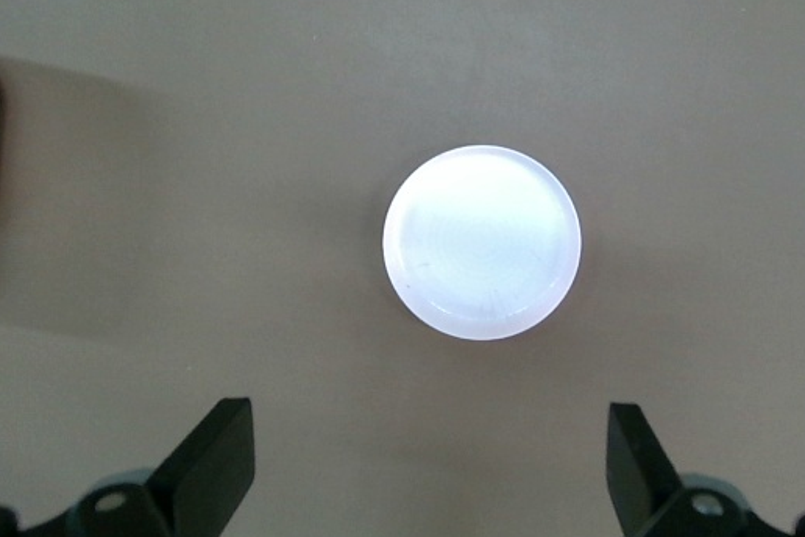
Input: What lateral offset do the fingertips have to make up to be aligned with the pink plate seen at (481, 241)?
Output: 2 cm to the right
Input: Teleop check — nudging the hand 20 cm forward, would it still be short of the pink plate seen at (481, 241)?
[A] No
[B] Yes
Output: B
